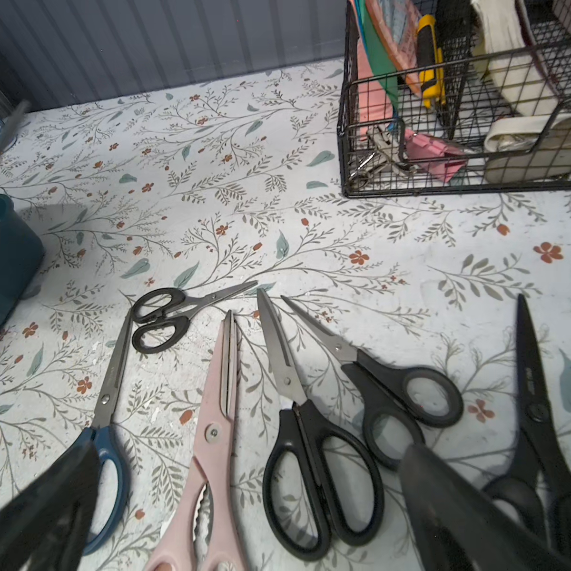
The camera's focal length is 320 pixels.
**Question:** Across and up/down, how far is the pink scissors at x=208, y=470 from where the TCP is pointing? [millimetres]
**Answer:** Left: 31 mm; down: 110 mm

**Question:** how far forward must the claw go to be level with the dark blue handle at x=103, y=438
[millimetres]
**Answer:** 101 mm

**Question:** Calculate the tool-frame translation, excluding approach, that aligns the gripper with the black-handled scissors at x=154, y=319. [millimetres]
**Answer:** Left: 93 mm; down: 75 mm

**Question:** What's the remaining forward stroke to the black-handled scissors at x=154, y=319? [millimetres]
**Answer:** 185 mm

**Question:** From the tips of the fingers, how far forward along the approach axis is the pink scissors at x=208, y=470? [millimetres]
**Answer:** 72 mm

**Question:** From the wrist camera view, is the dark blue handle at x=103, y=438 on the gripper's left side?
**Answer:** Yep

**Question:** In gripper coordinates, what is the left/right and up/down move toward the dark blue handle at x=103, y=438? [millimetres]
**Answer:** Left: 113 mm; down: 118 mm

